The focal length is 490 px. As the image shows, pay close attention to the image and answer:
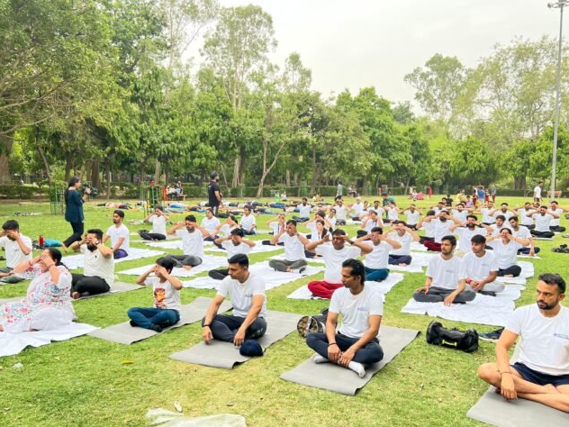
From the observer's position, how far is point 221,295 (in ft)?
19.3

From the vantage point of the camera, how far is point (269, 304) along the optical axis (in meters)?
8.10

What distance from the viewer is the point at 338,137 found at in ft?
129

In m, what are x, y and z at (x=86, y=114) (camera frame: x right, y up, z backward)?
(-8.33, 4.15, -20.58)

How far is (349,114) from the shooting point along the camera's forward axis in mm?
41110

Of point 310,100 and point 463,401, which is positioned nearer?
point 463,401

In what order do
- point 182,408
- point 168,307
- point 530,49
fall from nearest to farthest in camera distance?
point 182,408, point 168,307, point 530,49

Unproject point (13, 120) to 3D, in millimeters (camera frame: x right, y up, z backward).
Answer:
(-12505, 4287, -22403)

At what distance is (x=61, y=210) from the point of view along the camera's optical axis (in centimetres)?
2320

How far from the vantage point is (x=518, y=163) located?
50702 mm

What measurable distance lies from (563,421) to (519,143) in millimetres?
52784

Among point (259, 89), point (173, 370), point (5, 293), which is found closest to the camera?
point (173, 370)

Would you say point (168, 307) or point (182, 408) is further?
point (168, 307)

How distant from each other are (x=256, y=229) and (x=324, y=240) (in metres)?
9.14

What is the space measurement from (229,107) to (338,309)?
35043 mm

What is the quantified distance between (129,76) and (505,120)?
137ft

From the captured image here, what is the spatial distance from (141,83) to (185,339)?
27.9m

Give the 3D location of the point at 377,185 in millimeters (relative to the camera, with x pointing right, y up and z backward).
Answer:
(10308, 3120, -54721)

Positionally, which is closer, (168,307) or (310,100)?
(168,307)

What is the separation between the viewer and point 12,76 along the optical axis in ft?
55.6

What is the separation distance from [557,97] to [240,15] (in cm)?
2604

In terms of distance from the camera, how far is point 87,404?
4.29 metres

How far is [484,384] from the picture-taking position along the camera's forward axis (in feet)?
16.0
